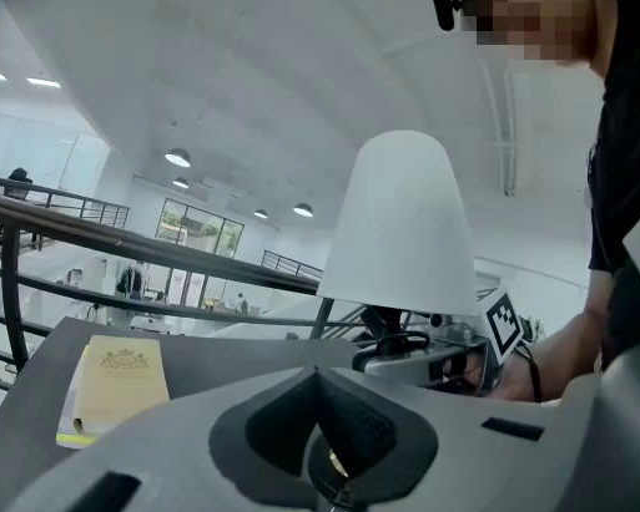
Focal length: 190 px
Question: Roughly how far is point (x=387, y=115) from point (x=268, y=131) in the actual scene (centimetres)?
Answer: Close to 235.8 cm.

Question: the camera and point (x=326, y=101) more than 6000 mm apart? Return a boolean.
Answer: False

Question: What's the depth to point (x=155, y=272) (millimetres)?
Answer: 5573 mm from the camera.

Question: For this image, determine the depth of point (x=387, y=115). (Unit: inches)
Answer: 100.7 in, roughly.

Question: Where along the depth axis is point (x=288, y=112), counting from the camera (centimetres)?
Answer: About 300.3 cm from the camera.

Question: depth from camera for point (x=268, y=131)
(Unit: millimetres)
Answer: Estimated at 3557 mm.

